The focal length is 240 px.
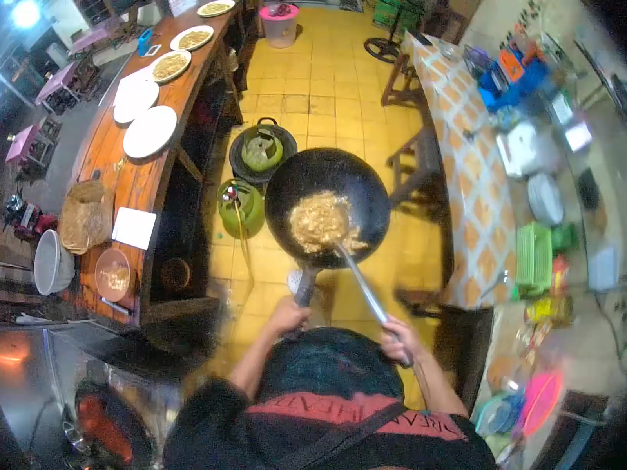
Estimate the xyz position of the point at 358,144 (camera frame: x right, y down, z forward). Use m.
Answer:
(0.306, -0.595, 1.502)

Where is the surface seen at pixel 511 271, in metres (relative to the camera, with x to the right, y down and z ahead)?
(0.759, 0.139, 0.679)

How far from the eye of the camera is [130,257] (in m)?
0.541

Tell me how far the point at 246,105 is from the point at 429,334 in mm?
1921

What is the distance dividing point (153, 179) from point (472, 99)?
1353mm

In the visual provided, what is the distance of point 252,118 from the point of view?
1.492 m

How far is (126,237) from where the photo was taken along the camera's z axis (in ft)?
1.841

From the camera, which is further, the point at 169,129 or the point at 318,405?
the point at 169,129

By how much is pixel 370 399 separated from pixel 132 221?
73.9 centimetres

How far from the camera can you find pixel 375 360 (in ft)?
1.333

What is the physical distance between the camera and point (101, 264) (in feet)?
1.633

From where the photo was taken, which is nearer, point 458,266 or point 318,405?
point 318,405

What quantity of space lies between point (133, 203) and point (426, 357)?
87.5cm

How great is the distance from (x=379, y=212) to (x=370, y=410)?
529 millimetres

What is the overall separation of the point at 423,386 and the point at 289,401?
30.3 centimetres

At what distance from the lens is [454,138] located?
0.797 m

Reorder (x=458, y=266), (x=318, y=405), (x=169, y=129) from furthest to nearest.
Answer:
1. (x=458, y=266)
2. (x=169, y=129)
3. (x=318, y=405)

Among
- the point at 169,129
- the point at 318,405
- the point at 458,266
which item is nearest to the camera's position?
the point at 318,405

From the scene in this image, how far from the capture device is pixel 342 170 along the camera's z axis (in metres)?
0.723

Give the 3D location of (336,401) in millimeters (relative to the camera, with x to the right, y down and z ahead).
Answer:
(34, 215, 257)

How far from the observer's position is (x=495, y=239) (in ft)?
2.303

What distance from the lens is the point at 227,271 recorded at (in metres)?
1.303
